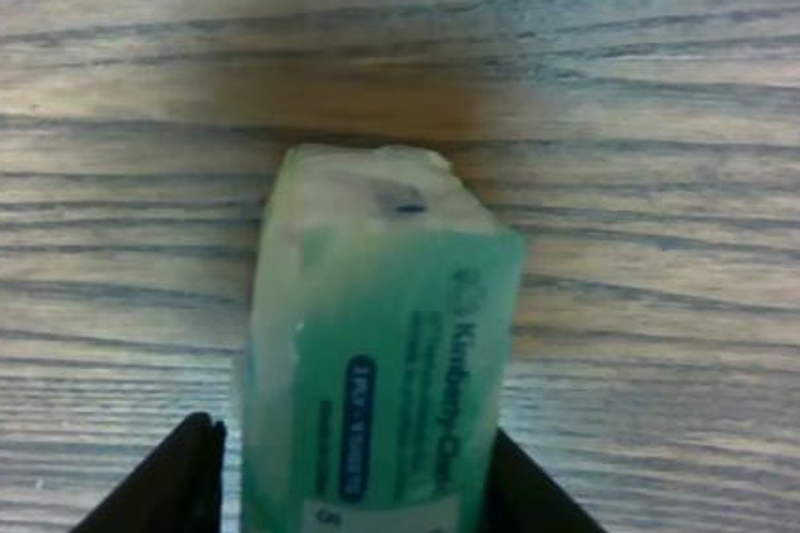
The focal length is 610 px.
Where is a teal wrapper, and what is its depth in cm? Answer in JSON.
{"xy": [390, 258], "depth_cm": 6.1}
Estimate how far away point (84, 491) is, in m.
0.123
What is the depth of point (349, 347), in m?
0.062
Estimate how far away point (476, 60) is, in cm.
9.7
